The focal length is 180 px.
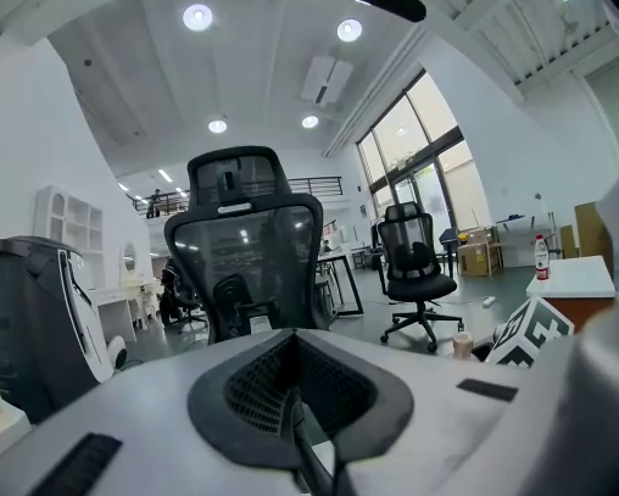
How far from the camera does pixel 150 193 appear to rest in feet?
15.509

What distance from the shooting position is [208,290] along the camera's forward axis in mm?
582

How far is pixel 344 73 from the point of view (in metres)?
3.605

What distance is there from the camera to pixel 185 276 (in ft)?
1.783

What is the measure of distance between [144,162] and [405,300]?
7.185 metres

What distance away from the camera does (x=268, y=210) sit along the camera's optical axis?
20.79 inches

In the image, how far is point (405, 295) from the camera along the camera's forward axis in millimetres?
1235

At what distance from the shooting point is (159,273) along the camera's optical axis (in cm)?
414.1

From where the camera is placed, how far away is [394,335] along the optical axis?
4.631 ft

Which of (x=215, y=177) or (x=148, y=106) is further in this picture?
(x=148, y=106)

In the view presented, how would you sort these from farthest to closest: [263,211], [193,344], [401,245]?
1. [193,344]
2. [401,245]
3. [263,211]

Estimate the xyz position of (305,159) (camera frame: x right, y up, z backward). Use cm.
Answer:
(-12.0, 319.4, -619.4)

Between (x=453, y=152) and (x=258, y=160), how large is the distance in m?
4.671

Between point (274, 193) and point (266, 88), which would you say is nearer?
point (274, 193)

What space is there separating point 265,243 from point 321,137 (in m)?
6.844

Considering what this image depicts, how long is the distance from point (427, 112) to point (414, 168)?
1423mm

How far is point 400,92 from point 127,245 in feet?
23.688

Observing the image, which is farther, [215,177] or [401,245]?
[401,245]

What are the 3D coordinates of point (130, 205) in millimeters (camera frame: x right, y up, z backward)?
(-3466, 815, -2613)

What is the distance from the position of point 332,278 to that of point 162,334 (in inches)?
104.63

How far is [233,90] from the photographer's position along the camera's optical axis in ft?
12.408

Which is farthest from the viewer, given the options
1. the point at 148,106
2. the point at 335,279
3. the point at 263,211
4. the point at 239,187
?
the point at 148,106

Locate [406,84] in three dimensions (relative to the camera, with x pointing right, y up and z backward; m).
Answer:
(2.610, 4.182, -3.539)
